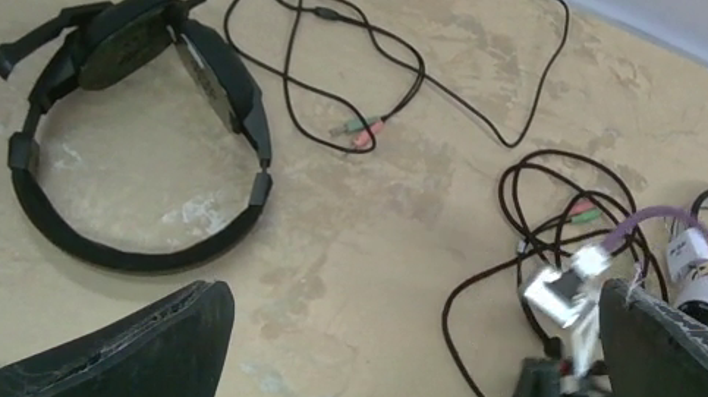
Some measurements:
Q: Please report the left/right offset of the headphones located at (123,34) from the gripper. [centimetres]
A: left: 20.4 centimetres
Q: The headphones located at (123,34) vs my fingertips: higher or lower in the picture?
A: higher
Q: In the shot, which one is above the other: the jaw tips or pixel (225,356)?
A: the jaw tips
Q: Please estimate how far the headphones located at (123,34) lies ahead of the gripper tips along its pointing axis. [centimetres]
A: 27.0 centimetres
